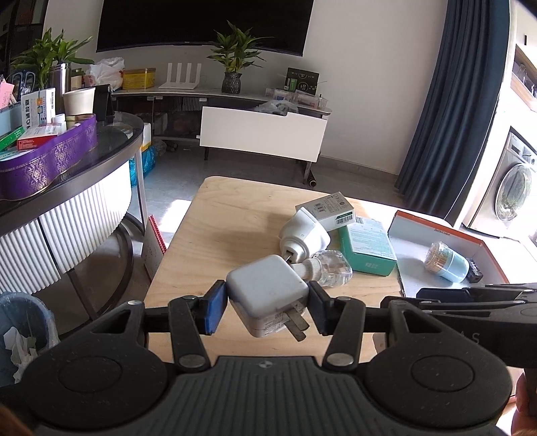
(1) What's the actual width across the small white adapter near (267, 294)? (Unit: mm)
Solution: Somewhere near 40 millimeters.
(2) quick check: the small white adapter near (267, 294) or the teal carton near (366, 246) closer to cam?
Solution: I'd say the small white adapter.
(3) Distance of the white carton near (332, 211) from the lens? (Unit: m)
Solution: Somewhere near 0.334 meters.
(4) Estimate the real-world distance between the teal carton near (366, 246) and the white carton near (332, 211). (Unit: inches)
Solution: Estimated: 2.6 inches.
